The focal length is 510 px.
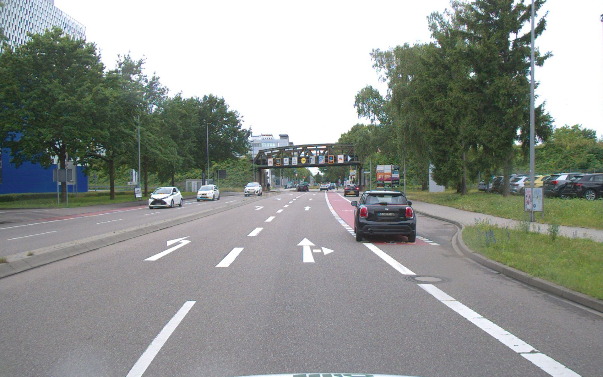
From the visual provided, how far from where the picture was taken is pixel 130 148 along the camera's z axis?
51.0 metres

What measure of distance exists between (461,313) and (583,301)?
82.8 inches

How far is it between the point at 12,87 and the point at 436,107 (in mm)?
31613

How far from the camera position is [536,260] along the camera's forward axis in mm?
9287

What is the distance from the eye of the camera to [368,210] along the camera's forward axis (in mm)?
13723

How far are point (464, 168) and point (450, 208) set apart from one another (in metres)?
7.90

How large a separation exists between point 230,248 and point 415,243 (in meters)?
4.95

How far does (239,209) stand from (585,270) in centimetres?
2358

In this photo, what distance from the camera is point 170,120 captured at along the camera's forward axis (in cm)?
6180

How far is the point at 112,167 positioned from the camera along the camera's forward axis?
53.2m

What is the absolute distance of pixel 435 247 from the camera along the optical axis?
12717mm

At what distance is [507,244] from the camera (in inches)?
462

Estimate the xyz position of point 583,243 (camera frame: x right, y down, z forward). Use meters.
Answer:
(6.40, 1.28, 11.71)

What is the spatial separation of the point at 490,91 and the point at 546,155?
4993 cm

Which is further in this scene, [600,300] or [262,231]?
[262,231]

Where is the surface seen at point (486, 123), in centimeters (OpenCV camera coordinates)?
(995, -324, 2800)

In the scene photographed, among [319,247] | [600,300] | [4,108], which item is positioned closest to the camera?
[600,300]

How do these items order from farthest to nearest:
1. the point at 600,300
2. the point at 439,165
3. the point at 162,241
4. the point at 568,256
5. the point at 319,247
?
1. the point at 439,165
2. the point at 162,241
3. the point at 319,247
4. the point at 568,256
5. the point at 600,300

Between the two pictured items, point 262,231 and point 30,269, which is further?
point 262,231

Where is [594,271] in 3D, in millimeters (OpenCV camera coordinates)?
(4693, 1330, 8253)

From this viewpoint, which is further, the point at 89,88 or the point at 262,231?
the point at 89,88

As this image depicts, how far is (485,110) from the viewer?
29178mm

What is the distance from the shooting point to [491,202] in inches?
1025
